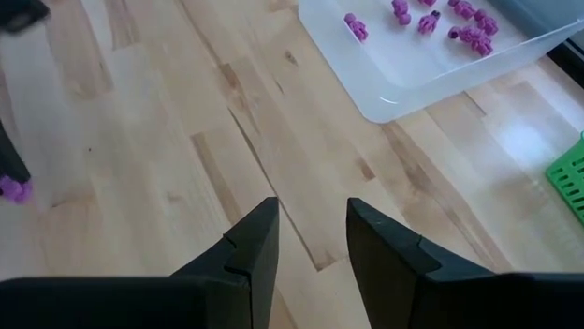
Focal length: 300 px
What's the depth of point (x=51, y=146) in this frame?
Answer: 25.9cm
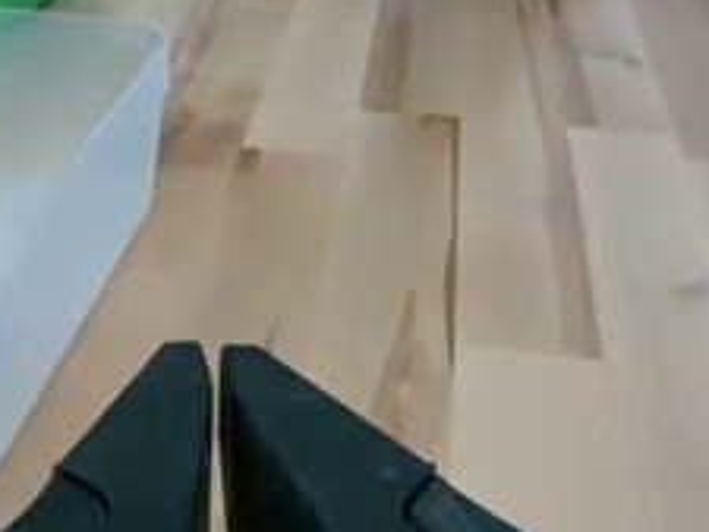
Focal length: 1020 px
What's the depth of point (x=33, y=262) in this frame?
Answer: 25.8cm
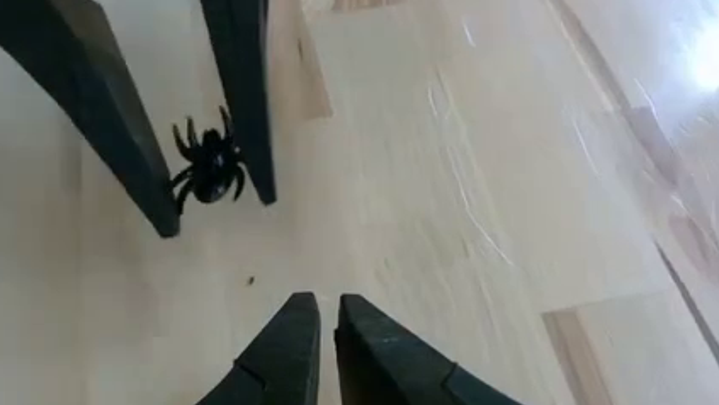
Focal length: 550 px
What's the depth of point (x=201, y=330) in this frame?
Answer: 15.2cm
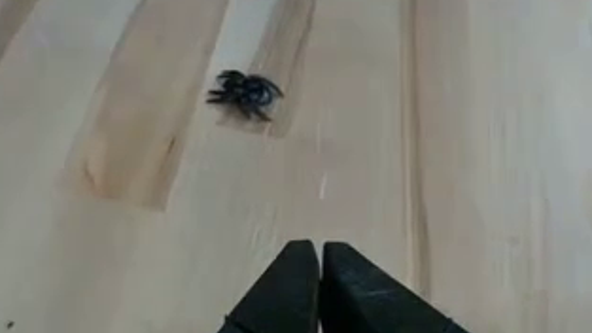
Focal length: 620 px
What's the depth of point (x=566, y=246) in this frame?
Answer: 25.9cm
